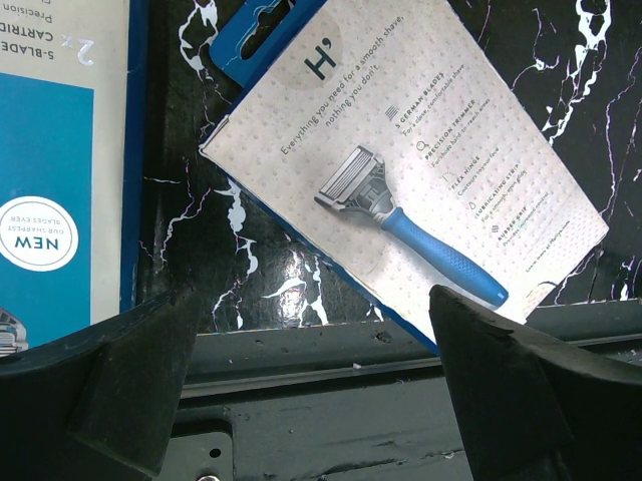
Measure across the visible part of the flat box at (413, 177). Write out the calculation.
True size ~ 11.0 cm
Edge pixels: (338, 264), (501, 77)
Size in the image = sqrt((501 - 338)**2 + (264 - 77)**2) = 248 px
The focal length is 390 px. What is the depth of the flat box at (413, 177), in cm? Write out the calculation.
Distance = focal length * true size / size in the image = 390 * 11.0 / 248 = 17.3 cm
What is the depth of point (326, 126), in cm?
15.6
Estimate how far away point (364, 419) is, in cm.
24.7
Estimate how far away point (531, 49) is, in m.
0.208
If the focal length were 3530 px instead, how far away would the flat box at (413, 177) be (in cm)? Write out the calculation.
Distance = focal length * true size / size in the image = 3530 * 11.0 / 248 = 156.6 cm
